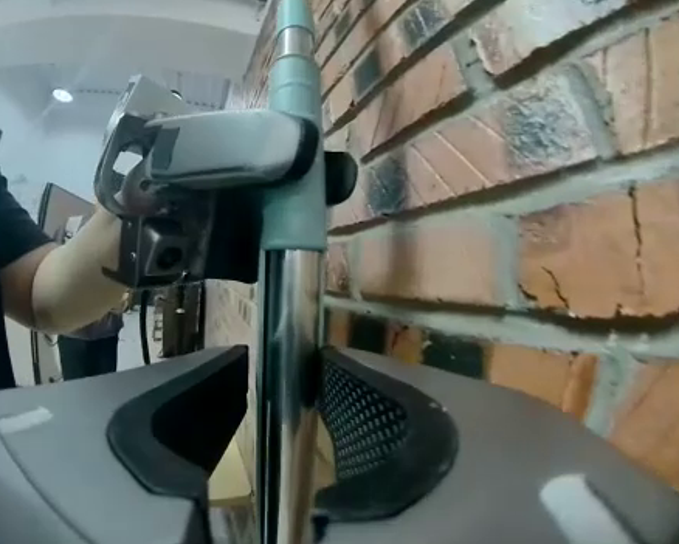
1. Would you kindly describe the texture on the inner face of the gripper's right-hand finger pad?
It has a dark, mesh-like texture made of many small raised bumps or holes.
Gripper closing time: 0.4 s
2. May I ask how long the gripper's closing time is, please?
The gripper's closing time is 0.4 s.
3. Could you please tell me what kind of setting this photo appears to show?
An indoor space beside a wall
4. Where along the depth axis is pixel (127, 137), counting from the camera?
3.4 inches
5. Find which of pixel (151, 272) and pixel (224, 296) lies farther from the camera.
pixel (224, 296)
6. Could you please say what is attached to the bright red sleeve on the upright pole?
The sleeve is actually a teal or grey-green colour rather than bright red, and a clamp-like bracket with a grey lever is attached to it.
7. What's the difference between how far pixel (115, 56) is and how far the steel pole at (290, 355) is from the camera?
22.7 inches
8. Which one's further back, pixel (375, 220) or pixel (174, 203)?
pixel (375, 220)
